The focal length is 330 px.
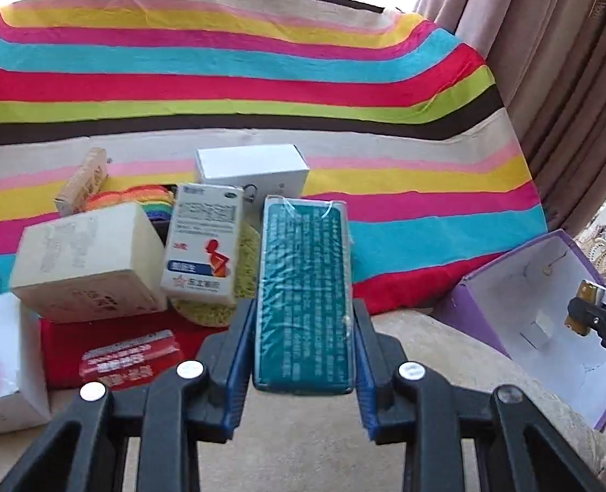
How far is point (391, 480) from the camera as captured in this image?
0.125 metres

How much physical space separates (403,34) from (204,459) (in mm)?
747

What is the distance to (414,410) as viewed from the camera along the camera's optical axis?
7.0 centimetres

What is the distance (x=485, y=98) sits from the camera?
469 millimetres

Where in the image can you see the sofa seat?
[298, 479]

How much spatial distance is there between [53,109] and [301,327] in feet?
1.466

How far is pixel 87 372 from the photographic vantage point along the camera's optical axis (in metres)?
0.137

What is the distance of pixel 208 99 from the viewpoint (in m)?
0.423

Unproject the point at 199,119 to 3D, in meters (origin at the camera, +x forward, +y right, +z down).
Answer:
(0.387, -0.131, -0.158)

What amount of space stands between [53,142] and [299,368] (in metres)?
0.388

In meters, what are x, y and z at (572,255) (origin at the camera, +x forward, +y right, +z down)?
(0.414, 0.439, 0.026)

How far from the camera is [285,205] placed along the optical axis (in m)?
0.116

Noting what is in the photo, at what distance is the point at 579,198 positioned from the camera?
2.577ft

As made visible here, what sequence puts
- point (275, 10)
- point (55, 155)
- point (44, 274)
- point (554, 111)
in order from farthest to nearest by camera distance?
1. point (554, 111)
2. point (275, 10)
3. point (55, 155)
4. point (44, 274)

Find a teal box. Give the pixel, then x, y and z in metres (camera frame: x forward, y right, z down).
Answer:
(303, 294), at (0.102, 0.000, 0.015)

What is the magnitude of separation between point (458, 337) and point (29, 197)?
1.327 ft

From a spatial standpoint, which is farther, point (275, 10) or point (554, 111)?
point (554, 111)

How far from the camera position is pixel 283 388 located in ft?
0.295

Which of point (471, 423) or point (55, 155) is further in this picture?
point (55, 155)
